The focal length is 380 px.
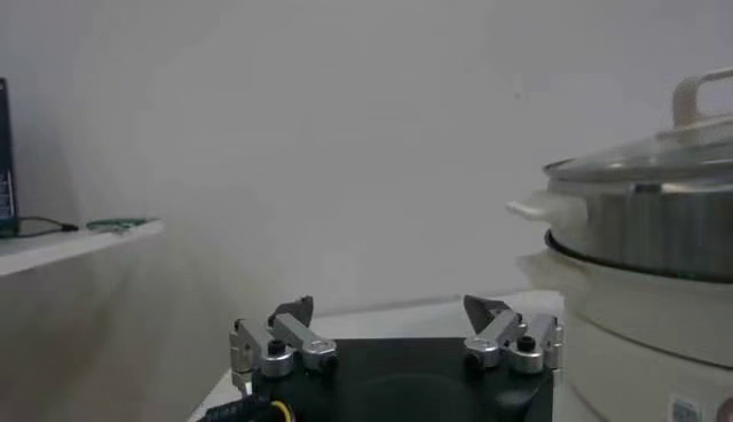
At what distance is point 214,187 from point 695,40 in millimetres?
799

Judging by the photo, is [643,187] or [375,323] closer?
[643,187]

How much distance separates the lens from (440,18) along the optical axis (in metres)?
0.586

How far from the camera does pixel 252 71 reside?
61.6 cm

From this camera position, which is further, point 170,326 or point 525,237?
point 170,326

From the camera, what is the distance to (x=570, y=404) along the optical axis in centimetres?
35.1

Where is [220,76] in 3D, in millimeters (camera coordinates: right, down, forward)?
(-248, -229, 620)

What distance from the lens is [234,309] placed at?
0.675m

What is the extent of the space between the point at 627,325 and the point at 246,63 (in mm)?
615

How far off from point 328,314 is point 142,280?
0.344 meters

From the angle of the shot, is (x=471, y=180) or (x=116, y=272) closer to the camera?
(x=471, y=180)

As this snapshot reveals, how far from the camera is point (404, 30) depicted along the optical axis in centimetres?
59.2

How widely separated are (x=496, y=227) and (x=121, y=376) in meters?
0.743

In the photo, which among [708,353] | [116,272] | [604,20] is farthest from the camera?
[116,272]

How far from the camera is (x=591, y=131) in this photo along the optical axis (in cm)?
59.7

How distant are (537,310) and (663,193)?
36.5cm

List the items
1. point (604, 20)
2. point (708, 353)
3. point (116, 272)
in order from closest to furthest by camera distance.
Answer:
point (708, 353) → point (604, 20) → point (116, 272)

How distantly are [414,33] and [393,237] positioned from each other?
329 millimetres

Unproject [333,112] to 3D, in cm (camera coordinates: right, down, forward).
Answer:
(-6.0, -16.6, 61.8)

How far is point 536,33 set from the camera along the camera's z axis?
58.1cm

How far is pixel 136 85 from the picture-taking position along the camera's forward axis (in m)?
0.631

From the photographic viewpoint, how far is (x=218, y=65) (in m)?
0.618

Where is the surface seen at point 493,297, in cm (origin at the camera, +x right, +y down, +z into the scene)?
(20.8, 14.0, 63.7)
